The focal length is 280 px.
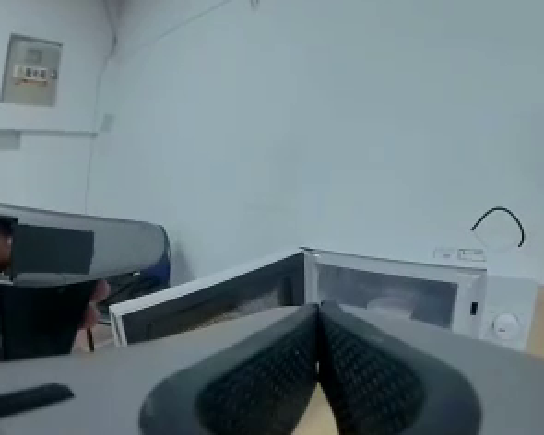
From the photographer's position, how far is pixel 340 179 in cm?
102.0

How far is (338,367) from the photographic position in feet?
0.335

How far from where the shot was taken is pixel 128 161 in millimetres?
1928

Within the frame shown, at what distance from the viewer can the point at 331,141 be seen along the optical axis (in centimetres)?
101.5

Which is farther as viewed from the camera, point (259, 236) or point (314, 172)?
point (259, 236)

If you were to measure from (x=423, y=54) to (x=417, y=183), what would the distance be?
0.461 metres

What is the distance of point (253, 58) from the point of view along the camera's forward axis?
1.174 meters

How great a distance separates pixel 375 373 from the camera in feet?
0.267

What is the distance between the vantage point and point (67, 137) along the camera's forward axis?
1.964 meters

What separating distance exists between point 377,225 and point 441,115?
45.5cm

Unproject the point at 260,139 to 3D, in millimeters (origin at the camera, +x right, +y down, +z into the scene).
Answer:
(-55, -344, 1208)

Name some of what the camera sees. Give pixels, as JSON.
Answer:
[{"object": "microwave", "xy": [408, 290]}]

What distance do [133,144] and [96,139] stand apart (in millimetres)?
581

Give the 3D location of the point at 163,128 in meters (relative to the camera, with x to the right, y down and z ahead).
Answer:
(-0.681, -0.524, 1.632)

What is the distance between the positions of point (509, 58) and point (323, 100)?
696 mm

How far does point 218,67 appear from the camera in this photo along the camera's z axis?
1.309 metres

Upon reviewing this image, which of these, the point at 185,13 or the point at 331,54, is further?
the point at 185,13

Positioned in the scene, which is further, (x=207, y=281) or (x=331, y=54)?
(x=331, y=54)
